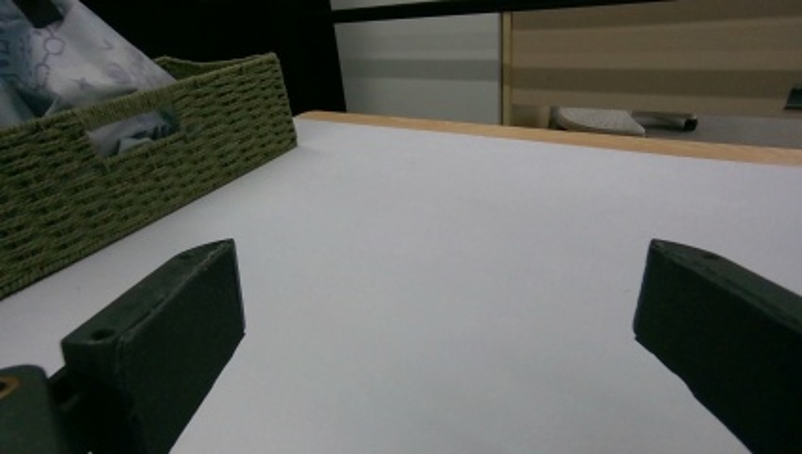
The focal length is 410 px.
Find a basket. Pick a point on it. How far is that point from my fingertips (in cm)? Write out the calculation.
Where the fingertips would meet: at (432, 258), depth: about 11.2 cm
Basket: at (82, 197), depth: about 35.7 cm
Ahead = object depth - fingertip depth = 35.7 - 11.2 = 24.5 cm
Right of the fingertips: about -28.7 cm
Down from the fingertips: about -3.5 cm
Straight-line distance = sqrt(ahead^2 + right^2 + down^2) = sqrt(24.5^2 + (-28.7)^2 + (-3.5)^2) = 37.9 cm
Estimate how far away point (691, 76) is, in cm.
121.1
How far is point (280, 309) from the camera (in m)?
0.276
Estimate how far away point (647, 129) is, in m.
1.760
